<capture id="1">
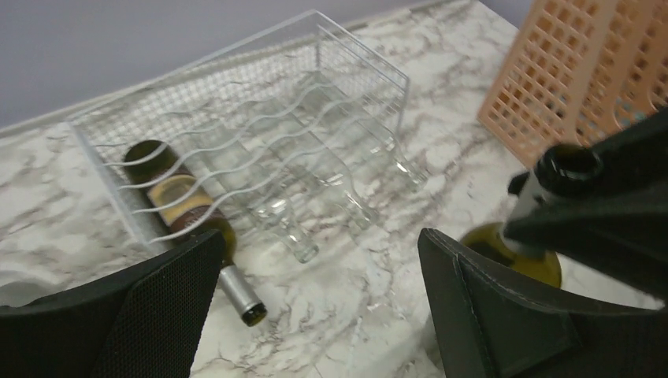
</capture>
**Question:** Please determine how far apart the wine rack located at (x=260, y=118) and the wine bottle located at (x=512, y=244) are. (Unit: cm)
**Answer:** about 48.8 centimeters

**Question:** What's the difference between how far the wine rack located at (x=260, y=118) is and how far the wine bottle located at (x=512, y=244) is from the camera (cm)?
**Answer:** about 39.7 centimeters

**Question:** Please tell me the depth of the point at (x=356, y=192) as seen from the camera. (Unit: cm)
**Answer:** about 51.9 centimeters

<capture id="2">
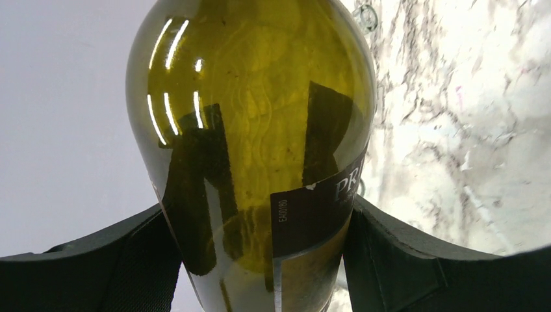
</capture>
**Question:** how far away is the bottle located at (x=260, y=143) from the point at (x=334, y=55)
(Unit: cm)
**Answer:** about 2.6 centimeters

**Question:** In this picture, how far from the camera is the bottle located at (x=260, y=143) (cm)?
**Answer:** about 6.3 centimeters

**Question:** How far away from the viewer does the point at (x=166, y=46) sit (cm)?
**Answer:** about 6.2 centimeters

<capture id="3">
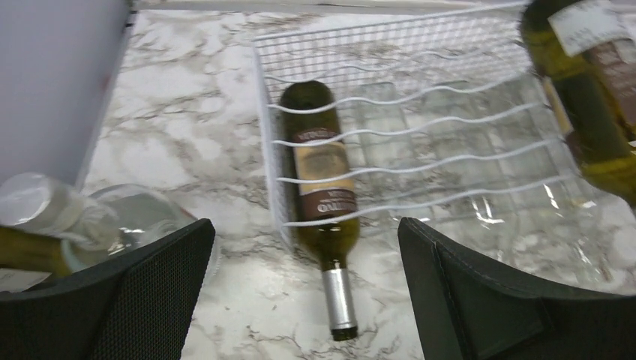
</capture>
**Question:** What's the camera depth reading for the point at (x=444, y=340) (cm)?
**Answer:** about 9.8 centimeters

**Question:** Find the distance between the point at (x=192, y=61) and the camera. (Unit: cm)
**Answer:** about 50.4 centimeters

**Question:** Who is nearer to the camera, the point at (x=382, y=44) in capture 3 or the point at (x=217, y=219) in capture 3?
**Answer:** the point at (x=217, y=219) in capture 3

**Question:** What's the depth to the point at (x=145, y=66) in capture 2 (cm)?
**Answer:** about 6.5 centimeters

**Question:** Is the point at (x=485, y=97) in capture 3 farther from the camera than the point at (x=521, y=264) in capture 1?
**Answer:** yes

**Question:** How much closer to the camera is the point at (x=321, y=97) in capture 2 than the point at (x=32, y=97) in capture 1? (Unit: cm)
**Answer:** 51.3 centimeters

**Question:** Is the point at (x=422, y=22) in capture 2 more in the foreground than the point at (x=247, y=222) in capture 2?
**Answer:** no

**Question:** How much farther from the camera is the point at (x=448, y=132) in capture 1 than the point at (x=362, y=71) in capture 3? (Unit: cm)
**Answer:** 9.6 centimeters

